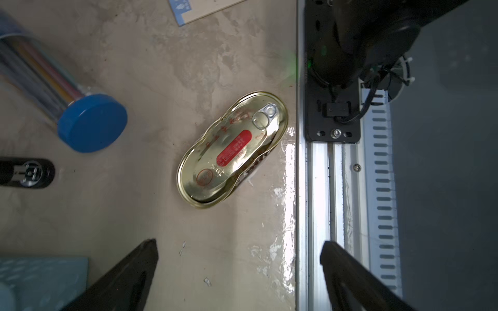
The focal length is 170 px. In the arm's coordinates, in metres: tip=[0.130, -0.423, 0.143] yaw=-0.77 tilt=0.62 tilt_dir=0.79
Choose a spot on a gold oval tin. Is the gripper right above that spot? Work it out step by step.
Gold oval tin: at (242, 136)
Where the gripper would land: (241, 209)
Error right in the picture ≈ 0.001 m
Error up in the picture ≈ 0.081 m
Picture right, in the arm's axes = (cos(yaw), sin(yaw)) = (cos(-0.77), sin(-0.77)) = (0.718, -0.696)
Picture up, in the arm's axes = (-sin(yaw), cos(yaw)) = (0.696, 0.718)
Move = error right × picture right + error up × picture up = 0.001 × (0.718, -0.696) + 0.081 × (0.696, 0.718) = (0.057, 0.057) m
New position = tip + move = (0.130, -0.423) + (0.057, 0.057) = (0.187, -0.366) m
Distance to move = √(0.057² + 0.057²) = 0.081 m
Lined up (within 0.02 m)? 0.081 ≥ 0.02, so no
